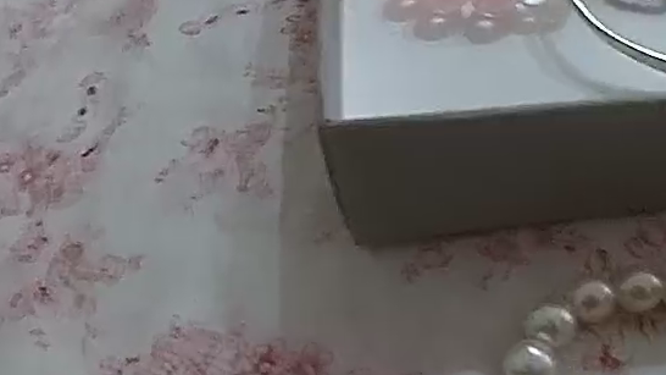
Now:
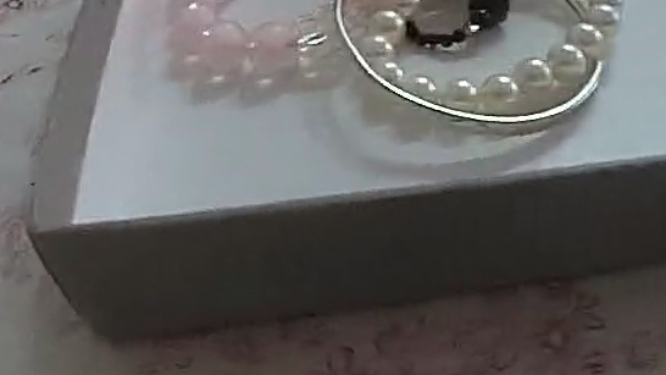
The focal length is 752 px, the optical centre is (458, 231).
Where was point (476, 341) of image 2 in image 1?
out of view
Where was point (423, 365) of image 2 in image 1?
out of view
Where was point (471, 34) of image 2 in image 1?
out of view
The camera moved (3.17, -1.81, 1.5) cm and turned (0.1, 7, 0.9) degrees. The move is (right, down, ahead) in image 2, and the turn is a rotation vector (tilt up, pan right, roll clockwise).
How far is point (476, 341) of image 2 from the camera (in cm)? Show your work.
Match in image 1: out of view, so can't triangulate
Estimated depth ~ 14.1 cm
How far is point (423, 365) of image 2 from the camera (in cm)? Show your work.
Match in image 1: out of view, so can't triangulate
Estimated depth ~ 13.7 cm
